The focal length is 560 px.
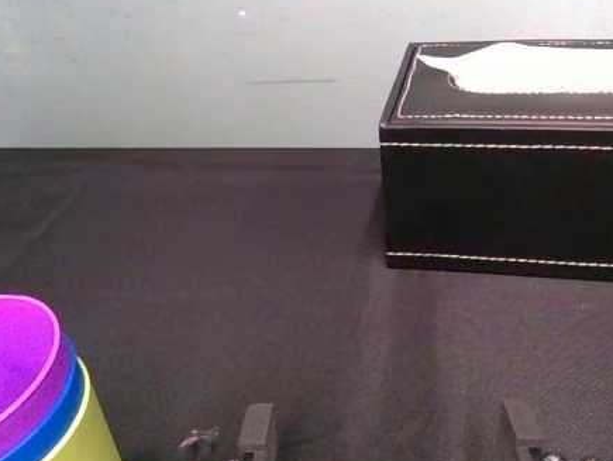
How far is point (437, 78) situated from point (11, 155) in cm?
41.3

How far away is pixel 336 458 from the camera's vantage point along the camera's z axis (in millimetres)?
242

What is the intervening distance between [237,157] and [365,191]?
0.417 ft

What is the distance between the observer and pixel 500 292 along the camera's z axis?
0.31 metres

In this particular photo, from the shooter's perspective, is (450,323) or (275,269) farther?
(275,269)

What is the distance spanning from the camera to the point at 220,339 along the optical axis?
0.31 metres

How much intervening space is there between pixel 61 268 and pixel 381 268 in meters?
0.21

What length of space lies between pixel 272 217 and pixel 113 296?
0.12 metres

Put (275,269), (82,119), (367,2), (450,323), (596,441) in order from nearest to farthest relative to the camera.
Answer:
(596,441)
(450,323)
(275,269)
(367,2)
(82,119)

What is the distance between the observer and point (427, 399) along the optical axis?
0.26 metres

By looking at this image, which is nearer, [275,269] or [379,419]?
[379,419]

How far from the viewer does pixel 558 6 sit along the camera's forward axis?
591 mm

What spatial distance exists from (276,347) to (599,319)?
17.3 cm

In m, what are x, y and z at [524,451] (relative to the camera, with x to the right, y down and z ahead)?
(0.062, 0.063, 0.150)

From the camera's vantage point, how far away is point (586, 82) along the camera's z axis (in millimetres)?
289

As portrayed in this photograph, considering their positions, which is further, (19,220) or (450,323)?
(19,220)

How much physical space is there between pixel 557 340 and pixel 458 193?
3.61 inches

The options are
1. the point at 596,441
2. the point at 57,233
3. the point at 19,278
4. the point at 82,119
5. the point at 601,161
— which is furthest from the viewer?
the point at 82,119

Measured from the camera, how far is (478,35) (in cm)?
63.0

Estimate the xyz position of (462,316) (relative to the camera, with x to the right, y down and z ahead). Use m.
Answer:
(0.086, 0.047, 0.298)

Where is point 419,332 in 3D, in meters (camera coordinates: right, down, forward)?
(0.061, 0.055, 0.294)

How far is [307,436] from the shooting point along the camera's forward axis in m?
0.25

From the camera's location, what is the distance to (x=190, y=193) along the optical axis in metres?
0.44
